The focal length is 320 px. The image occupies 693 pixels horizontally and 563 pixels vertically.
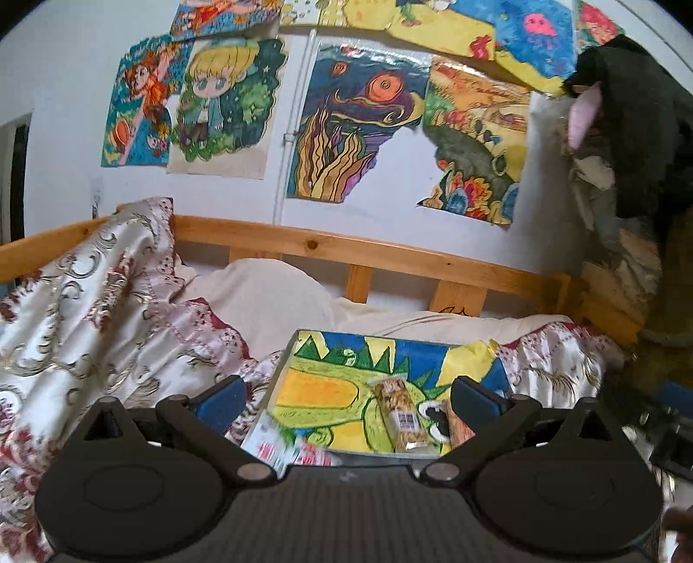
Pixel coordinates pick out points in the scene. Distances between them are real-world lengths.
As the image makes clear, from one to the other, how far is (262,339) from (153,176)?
0.516m

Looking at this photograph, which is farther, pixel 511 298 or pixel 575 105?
pixel 511 298

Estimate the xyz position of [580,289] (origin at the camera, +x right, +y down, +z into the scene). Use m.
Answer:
(0.568, -0.030, 0.637)

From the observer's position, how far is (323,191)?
0.674 m

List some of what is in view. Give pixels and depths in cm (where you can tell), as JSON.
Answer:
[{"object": "wooden bed rail", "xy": [329, 247], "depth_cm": 64.8}, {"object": "nut bar", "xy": [400, 417], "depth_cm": 39.1}, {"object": "painted tray", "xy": [320, 390], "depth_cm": 47.2}, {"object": "white wall", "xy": [56, 108]}]

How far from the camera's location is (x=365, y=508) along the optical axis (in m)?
0.049

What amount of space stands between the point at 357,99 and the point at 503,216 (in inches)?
16.86

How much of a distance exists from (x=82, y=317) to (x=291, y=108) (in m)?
0.580

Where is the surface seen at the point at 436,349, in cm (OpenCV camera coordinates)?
(15.7, 8.6, 55.6)

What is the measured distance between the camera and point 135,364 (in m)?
0.382

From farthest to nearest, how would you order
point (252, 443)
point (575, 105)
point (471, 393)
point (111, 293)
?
point (575, 105), point (111, 293), point (252, 443), point (471, 393)

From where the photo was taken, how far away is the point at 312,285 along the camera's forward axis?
0.623m

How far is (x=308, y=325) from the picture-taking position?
0.585 m

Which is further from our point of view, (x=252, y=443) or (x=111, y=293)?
(x=111, y=293)

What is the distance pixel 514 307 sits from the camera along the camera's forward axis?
697 millimetres

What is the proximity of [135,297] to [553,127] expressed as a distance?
0.973 m

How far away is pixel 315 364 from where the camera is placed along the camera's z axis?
1.729 feet

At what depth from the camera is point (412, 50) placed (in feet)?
1.821
